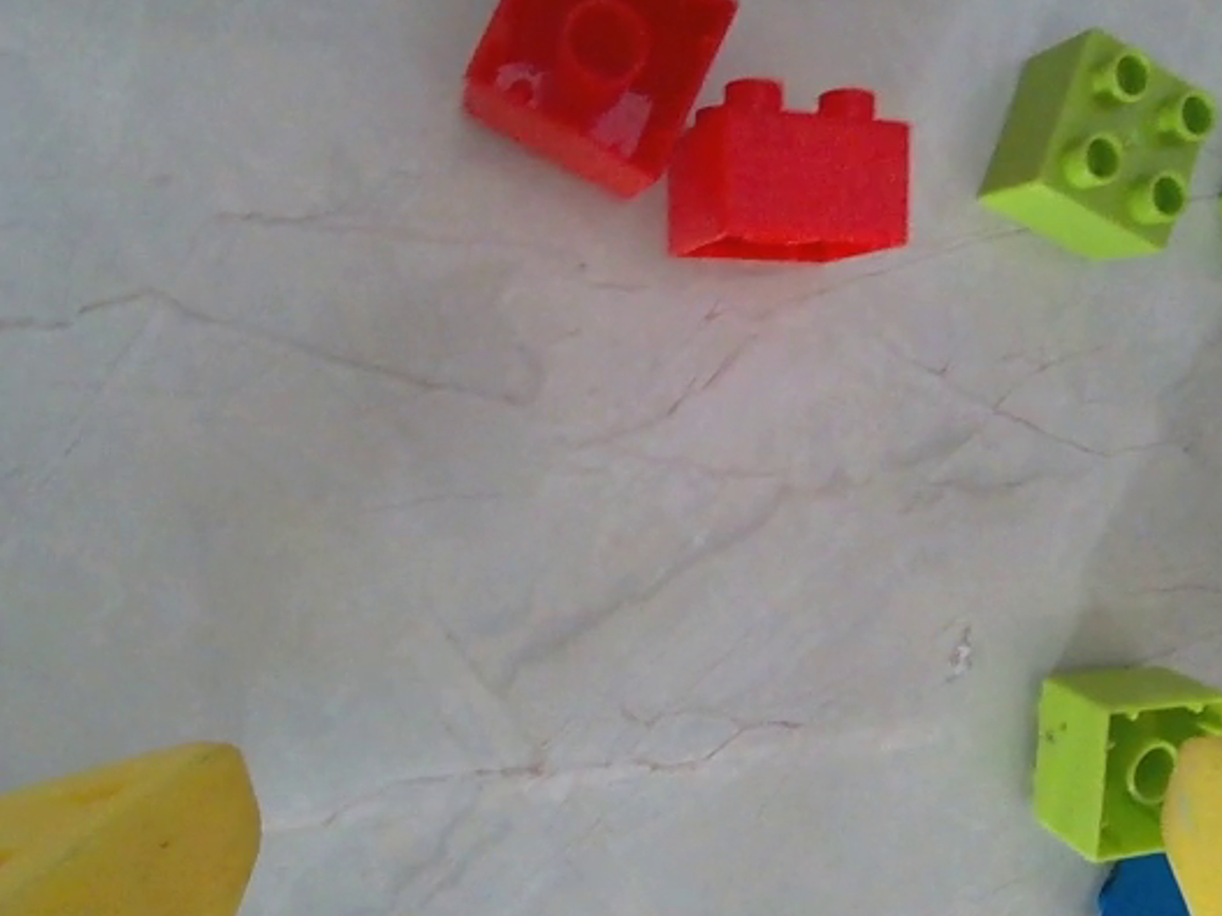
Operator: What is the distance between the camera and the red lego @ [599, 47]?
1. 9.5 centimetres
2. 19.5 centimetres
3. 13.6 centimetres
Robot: 3.
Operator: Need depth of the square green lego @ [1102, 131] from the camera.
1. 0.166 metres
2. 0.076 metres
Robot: 1.
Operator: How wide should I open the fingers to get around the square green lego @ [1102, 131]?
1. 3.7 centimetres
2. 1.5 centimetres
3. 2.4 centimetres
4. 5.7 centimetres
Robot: 1.
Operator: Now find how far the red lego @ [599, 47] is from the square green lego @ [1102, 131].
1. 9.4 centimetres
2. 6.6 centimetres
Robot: 1.
